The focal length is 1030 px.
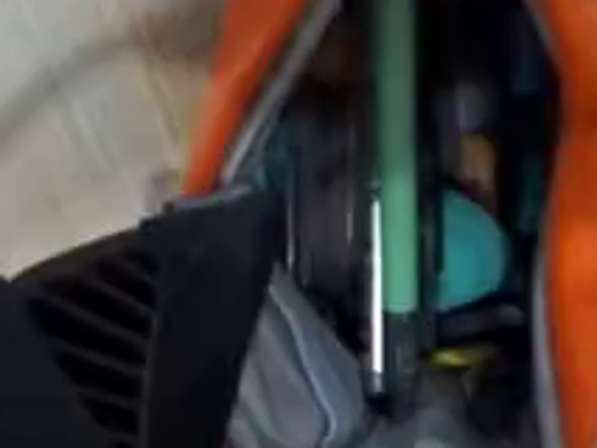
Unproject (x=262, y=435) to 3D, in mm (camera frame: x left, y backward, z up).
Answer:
(8, -281, -55)

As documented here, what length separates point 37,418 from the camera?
5.10 inches

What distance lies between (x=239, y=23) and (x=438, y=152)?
0.08 m

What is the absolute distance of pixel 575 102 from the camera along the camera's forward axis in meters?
0.22

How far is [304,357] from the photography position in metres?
0.28

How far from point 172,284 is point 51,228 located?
16.8 cm

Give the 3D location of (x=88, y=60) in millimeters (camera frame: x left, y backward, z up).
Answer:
(59, -310, 48)

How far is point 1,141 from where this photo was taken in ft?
1.04

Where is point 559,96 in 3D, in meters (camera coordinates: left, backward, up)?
(-0.057, -0.219, 0.028)

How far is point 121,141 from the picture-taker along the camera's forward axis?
12.43 inches

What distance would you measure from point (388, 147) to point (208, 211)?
0.328ft

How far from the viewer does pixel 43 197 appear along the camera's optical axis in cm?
32.0

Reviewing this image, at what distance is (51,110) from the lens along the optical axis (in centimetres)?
31.4

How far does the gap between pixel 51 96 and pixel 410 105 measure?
4.31 inches

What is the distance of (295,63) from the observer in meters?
0.22

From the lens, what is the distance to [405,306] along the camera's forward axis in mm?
281

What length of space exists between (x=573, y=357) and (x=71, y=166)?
0.520ft

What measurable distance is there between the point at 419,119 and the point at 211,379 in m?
0.13
